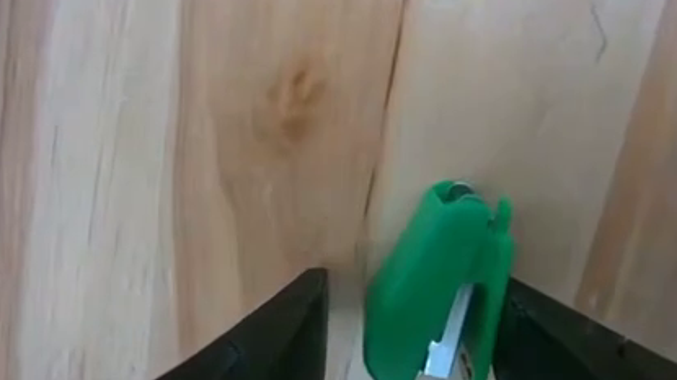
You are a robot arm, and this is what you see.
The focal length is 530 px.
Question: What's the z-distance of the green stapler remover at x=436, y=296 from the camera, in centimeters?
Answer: 9.9 cm

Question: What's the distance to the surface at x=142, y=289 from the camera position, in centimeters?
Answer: 11.4 cm

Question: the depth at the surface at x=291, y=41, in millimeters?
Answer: 103 mm

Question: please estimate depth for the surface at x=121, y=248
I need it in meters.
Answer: 0.112 m

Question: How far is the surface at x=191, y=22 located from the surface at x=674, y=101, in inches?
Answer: 3.8 in

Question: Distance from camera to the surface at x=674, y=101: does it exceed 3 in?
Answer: yes

